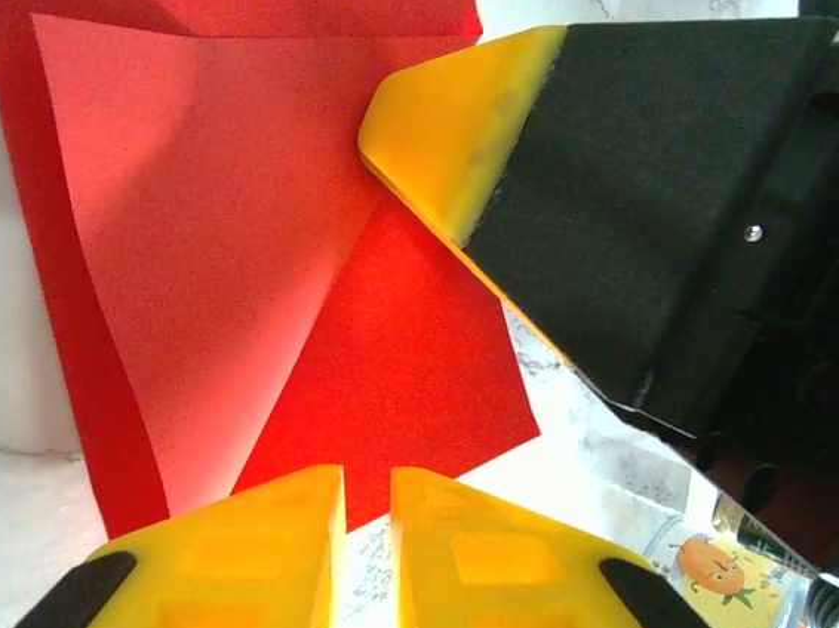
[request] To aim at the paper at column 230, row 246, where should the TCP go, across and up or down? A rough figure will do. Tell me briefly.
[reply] Shift it 0.02 metres left and 0.03 metres up.
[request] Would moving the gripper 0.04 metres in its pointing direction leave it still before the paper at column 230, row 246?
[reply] No
